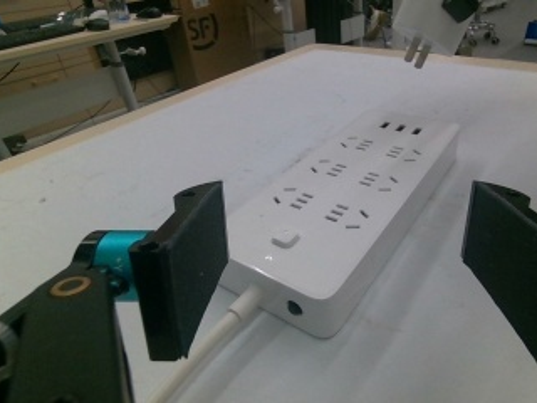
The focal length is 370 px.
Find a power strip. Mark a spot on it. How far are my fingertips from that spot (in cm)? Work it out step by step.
Where the fingertips would meet: pixel (345, 225), depth: about 11.4 cm
Power strip: pixel (318, 232), depth: about 20.2 cm
Forward = object depth - fingertip depth = 20.2 - 11.4 = 8.8 cm
Right of the fingertips: about -0.7 cm
Down from the fingertips: about 1.0 cm
Distance = sqrt(forward^2 + right^2 + down^2) = sqrt(8.8^2 + (-0.7)^2 + 1.0^2) = 8.9 cm
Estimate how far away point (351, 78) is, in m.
0.518
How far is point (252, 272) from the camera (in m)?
0.184
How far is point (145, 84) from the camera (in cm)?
245.1
